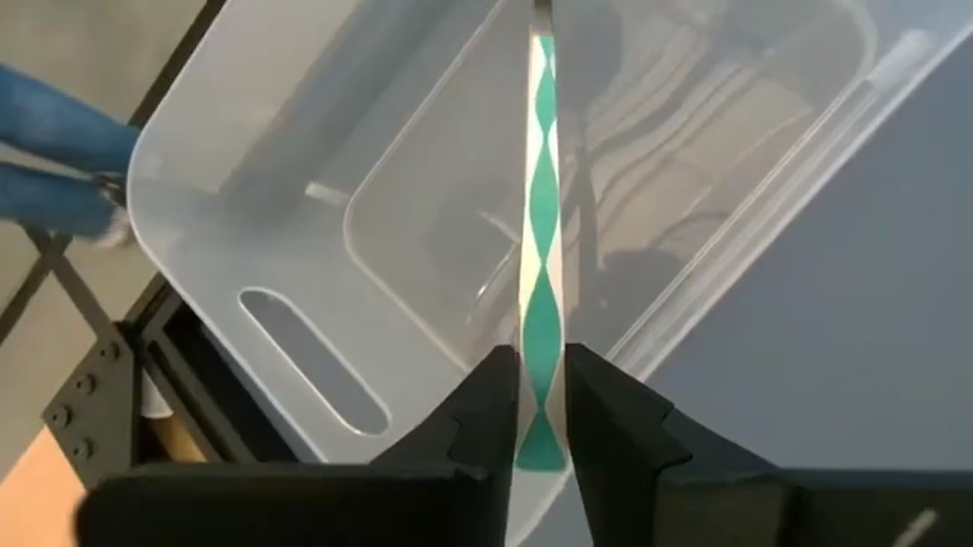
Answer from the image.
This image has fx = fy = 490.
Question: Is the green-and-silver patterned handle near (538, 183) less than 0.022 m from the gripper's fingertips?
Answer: No

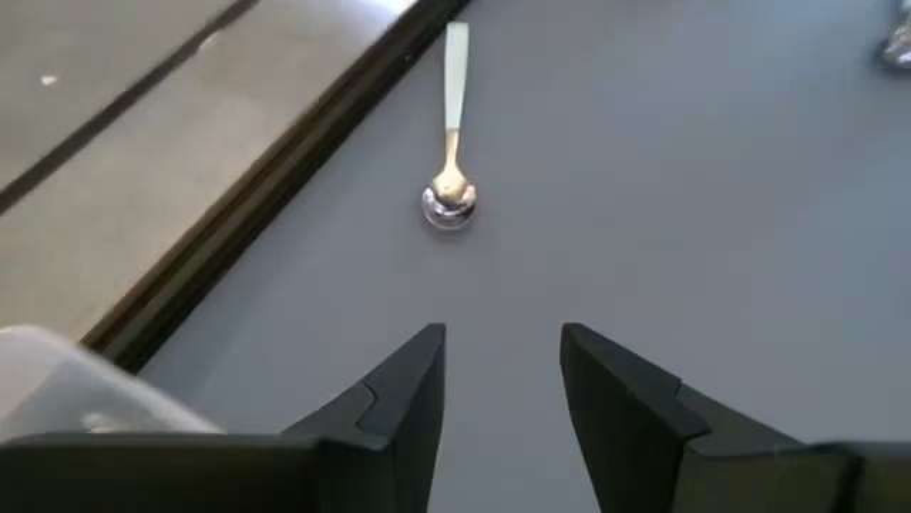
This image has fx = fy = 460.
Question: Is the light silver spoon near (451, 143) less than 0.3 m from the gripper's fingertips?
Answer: Yes

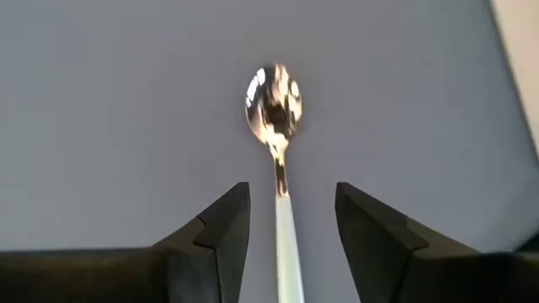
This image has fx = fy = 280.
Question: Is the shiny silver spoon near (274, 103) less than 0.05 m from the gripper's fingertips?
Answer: No

